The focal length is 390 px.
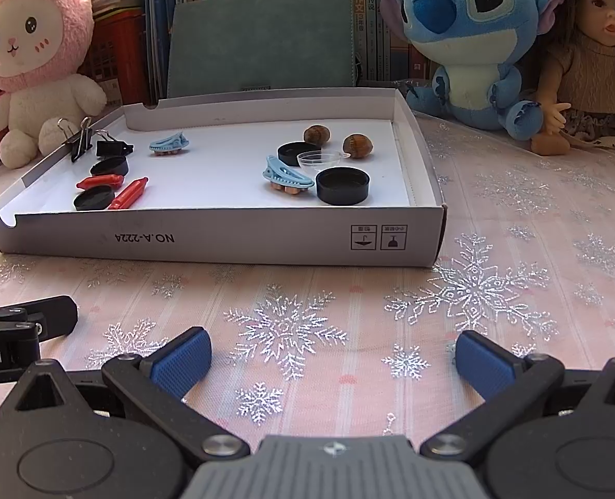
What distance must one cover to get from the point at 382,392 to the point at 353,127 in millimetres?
262

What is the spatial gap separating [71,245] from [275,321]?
0.453 feet

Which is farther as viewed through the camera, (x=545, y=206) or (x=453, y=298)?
(x=545, y=206)

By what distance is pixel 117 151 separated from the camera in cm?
32.1

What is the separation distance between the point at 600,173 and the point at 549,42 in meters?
0.149

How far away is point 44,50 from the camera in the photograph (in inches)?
12.18

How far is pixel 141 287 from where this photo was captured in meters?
0.188

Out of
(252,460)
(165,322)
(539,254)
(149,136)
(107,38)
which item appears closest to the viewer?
(252,460)

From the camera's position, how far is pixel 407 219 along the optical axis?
6.68 inches

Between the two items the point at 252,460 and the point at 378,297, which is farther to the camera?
the point at 378,297

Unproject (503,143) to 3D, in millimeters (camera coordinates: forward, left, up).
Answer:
(312, -179, 97)

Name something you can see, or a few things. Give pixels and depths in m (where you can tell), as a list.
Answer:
- shallow white cardboard tray (216,242): 0.189 m
- doll (595,51): 0.272 m
- small clear cup (319,160)
- blue plush (469,26): 0.270 m
- pink bunny plush (38,68): 0.321 m

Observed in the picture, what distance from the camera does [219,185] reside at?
26.5 cm

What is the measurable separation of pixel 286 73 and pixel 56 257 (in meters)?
0.291

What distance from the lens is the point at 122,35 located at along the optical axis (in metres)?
0.401

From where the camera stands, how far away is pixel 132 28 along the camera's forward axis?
0.399m

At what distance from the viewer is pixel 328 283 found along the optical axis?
0.183 m

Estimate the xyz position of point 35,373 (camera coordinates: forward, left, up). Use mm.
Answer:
(72, 66, -30)
